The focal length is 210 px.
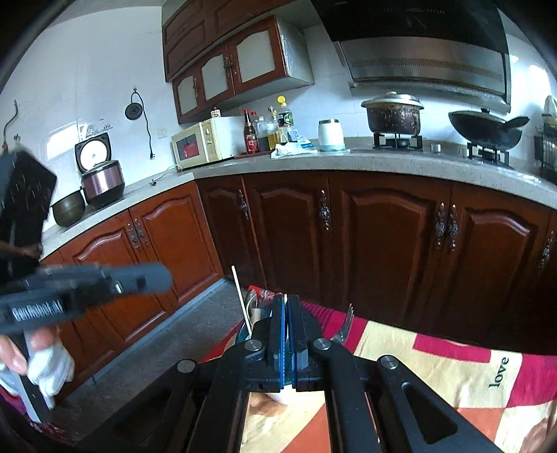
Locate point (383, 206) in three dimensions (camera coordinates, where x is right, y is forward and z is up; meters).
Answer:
(0.322, 0.609, 0.128)

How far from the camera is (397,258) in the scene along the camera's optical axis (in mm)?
660

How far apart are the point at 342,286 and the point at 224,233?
0.710 meters

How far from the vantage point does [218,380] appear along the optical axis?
0.197ft

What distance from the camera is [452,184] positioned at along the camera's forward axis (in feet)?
1.430

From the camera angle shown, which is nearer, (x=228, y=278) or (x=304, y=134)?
(x=304, y=134)

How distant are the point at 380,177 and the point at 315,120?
791 mm

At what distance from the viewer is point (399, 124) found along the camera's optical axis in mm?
580

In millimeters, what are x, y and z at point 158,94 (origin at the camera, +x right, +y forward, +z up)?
(-975, 1182, 1227)

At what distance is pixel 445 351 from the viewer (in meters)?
0.246

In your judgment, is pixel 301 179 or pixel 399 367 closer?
pixel 399 367

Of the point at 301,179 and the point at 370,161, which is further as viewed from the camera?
the point at 301,179

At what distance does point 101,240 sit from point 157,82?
135.9 cm

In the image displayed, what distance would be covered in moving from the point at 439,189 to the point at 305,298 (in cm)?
79.3

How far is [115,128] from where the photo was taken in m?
1.006

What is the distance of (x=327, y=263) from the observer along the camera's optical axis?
86.3 centimetres

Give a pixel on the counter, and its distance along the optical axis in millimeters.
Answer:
[383, 163], 528 millimeters

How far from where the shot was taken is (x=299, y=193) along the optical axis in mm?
776
